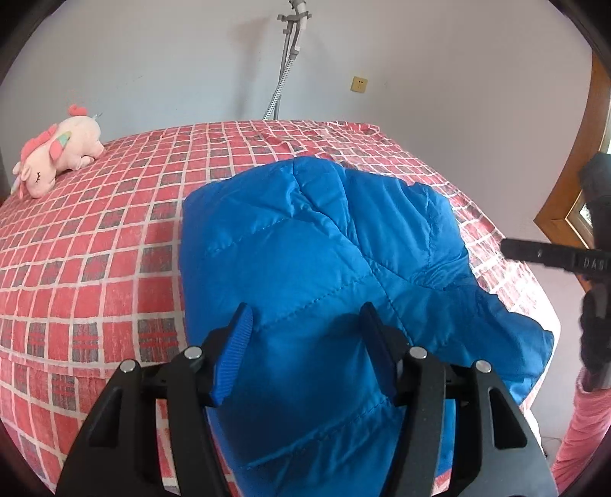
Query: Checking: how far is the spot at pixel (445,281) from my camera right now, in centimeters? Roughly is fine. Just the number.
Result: 14
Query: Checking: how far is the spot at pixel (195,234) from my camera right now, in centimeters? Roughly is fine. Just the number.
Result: 17
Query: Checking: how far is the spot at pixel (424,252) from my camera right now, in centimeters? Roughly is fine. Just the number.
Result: 15
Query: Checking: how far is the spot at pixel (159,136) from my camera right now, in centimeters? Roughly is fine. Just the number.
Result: 52
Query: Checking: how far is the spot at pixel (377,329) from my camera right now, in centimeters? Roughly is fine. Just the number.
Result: 9
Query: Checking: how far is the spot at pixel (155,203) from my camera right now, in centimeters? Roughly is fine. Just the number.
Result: 31
